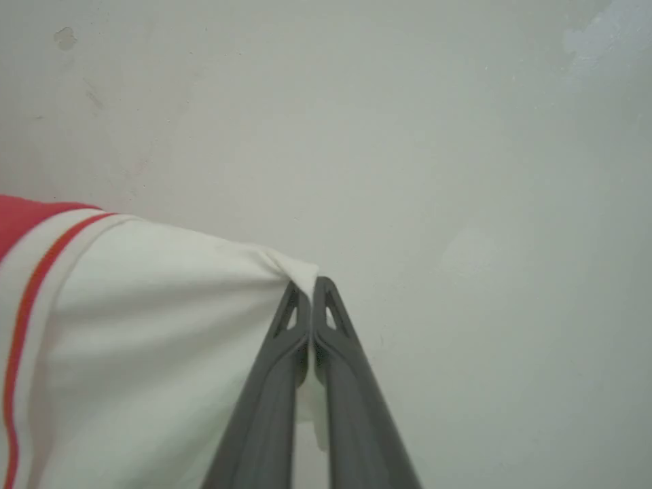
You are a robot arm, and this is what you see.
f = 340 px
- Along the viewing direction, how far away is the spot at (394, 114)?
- About 26.9 centimetres
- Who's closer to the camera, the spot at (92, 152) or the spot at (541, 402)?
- The spot at (92, 152)
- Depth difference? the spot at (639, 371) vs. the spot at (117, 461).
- About 18.6 centimetres
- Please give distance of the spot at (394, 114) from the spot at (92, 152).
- About 22.8 centimetres
